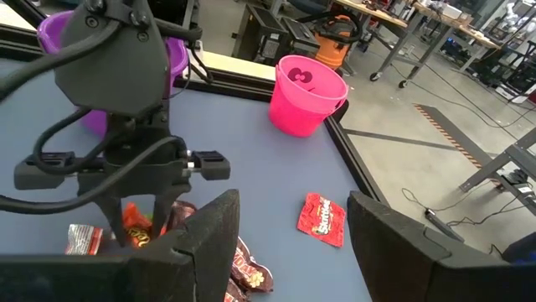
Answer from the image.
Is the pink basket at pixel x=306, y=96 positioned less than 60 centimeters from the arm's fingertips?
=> yes
